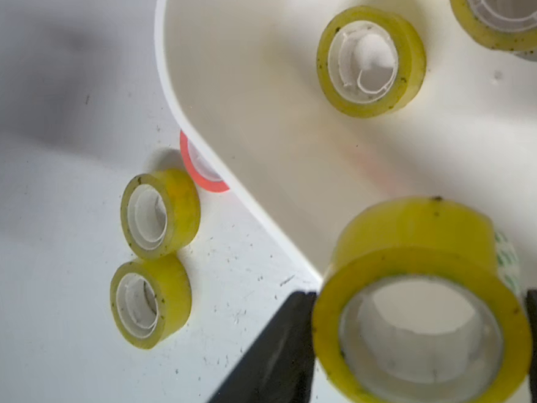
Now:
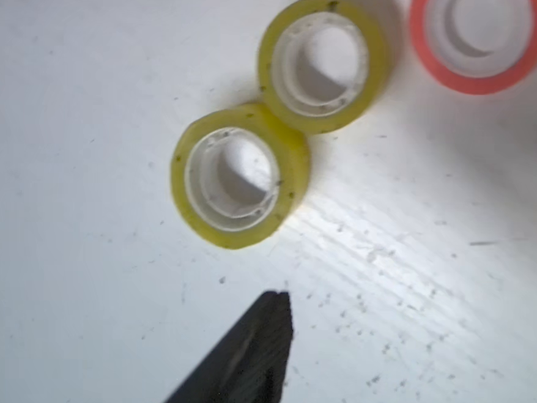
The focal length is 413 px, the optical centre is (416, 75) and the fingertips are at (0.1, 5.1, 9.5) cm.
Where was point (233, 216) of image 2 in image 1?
[150, 327]
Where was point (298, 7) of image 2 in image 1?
[126, 190]
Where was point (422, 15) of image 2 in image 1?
[187, 160]
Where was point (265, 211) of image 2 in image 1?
[157, 317]
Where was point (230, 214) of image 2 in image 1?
[148, 327]
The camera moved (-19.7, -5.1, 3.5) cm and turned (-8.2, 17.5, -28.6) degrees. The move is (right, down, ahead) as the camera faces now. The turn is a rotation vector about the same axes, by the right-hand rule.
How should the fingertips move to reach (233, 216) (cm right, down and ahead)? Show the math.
Match in image 1: (150, 327)
Lens distortion: small
Without the rotation = (150, 327) rotated by (8.2, -17.5, 28.6) degrees = (-165, 93)
Disparity in x = -165 - 233 = -398 px
Pixels from centre = -165 - 416 = -581 px
Depth = (focal length * move right - pixels from centre * move ahead) / disparity = (413 * (-19.7) - (-581) * 3.5) / (-398) = (-8136.1 - (-2033.5)) / (-398) = -6102.6 / (-398) = 15.3 cm
Right of the camera ≈ -6.9 cm
Down from the camera ≈ 4.9 cm
From the fingertips = (right, down, depth) - fingertips = (-6.9, 4.9, 15.3) - (0.1, 5.1, 9.5) = (-7.0, -0.2, 5.8) cm
If I closed now, would that point be between the fingertips? no
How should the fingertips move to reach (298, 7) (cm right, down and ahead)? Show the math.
Match in image 1: (126, 190)
Lens distortion: small
Without the rotation = (126, 190) rotated by (8.2, -17.5, 28.6) degrees = (-131, -83)
Disparity in x = -131 - 298 = -429 px
Pixels from centre = -131 - 416 = -547 px
Depth = (focal length * move right - pixels from centre * move ahead) / disparity = (413 * (-19.7) - (-547) * 3.5) / (-429) = (-8136.1 - (-1914.5)) / (-429) = -6221.6 / (-429) = 14.5 cm
Right of the camera ≈ -4.2 cm
Down from the camera ≈ -2.2 cm
From the fingertips = (right, down, depth) - fingertips = (-4.2, -2.2, 14.5) - (0.1, 5.1, 9.5) = (-4.3, -7.3, 5.0) cm
If I closed now, would that point be between the fingertips? no
